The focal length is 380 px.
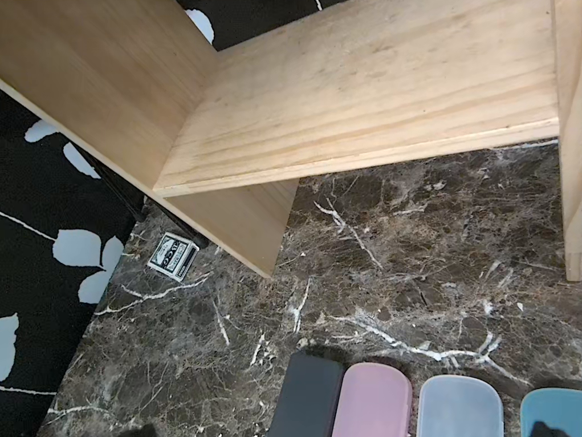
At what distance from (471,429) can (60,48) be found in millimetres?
478

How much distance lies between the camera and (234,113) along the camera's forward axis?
40.9 centimetres

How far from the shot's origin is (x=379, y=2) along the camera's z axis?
1.188ft

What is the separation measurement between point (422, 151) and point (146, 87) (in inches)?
12.14

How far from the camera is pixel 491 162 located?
0.456 metres

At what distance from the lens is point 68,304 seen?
0.786 m

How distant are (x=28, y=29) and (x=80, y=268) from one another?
1.824ft

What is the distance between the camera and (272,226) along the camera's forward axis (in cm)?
58.1

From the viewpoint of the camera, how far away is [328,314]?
483 mm

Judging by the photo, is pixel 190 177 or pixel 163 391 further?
pixel 163 391

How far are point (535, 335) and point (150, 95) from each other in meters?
0.452

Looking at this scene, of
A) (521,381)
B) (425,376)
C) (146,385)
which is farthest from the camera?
(146,385)

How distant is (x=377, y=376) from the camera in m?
0.395

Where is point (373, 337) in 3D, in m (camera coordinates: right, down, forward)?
(0.098, 0.129, 0.434)

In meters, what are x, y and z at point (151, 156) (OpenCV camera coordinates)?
(-0.144, -0.061, 0.427)

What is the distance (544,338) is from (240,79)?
1.310ft

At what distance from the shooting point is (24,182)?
29.50 inches

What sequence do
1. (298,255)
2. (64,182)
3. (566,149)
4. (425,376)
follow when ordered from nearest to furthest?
(566,149) < (425,376) < (298,255) < (64,182)

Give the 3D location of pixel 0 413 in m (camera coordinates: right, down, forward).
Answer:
(-0.473, 0.302, 0.690)

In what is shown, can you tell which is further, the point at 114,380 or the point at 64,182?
the point at 64,182

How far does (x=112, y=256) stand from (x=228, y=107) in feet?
1.856

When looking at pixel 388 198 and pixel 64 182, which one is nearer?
pixel 388 198

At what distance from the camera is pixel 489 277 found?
390 millimetres
